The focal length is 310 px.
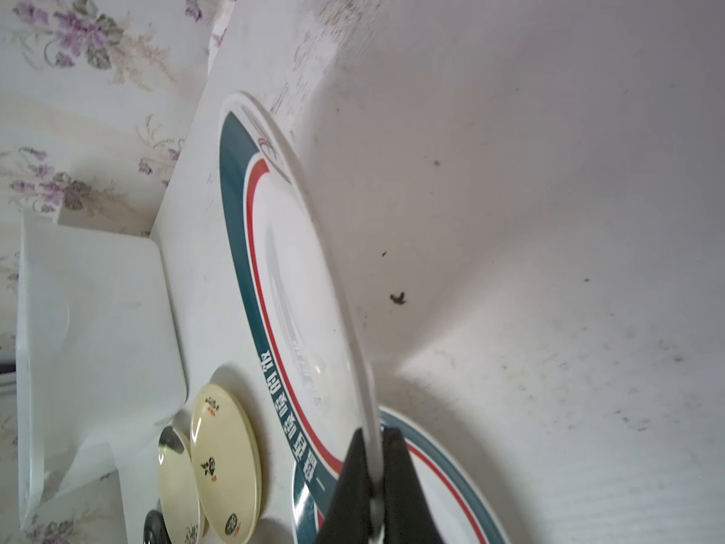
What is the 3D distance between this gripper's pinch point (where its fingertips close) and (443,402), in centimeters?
9.3

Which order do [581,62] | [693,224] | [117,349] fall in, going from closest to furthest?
[693,224] → [581,62] → [117,349]

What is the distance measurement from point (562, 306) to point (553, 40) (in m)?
0.116

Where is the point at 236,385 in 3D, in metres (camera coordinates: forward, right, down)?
(0.342, -0.138, 0.117)

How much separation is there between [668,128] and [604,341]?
0.269 feet

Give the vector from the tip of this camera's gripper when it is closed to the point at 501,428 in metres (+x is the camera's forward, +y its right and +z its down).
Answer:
(0.058, 0.068, 0.025)

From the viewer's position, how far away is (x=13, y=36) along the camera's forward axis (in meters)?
0.335

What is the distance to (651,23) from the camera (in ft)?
0.376

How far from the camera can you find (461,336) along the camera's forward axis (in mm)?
167

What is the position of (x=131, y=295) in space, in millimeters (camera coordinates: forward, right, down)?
(427, -312, 30)

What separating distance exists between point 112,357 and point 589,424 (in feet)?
1.537

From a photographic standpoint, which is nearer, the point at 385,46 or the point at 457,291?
the point at 457,291

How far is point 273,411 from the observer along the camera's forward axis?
0.292m

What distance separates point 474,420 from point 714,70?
0.168m

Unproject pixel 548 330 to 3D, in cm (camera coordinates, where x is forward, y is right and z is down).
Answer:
(13.9, 8.7, 2.6)

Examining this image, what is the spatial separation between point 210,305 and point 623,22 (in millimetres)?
418

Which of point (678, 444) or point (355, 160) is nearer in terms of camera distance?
point (678, 444)

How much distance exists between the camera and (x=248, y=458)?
0.322 meters

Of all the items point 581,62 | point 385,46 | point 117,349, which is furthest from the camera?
point 117,349

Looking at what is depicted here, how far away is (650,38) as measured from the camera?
0.115 metres

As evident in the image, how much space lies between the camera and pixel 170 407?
0.409 meters

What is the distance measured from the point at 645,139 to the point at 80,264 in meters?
0.552

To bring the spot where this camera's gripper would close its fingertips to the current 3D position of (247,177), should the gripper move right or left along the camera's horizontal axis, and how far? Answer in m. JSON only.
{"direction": "left", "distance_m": 0.060}

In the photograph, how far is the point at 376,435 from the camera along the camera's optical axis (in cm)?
8.1

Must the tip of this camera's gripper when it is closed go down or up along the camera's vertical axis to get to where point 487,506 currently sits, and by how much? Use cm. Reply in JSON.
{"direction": "down", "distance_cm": 5.8}

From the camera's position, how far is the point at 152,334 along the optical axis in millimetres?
422

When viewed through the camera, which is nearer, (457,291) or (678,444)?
(678,444)
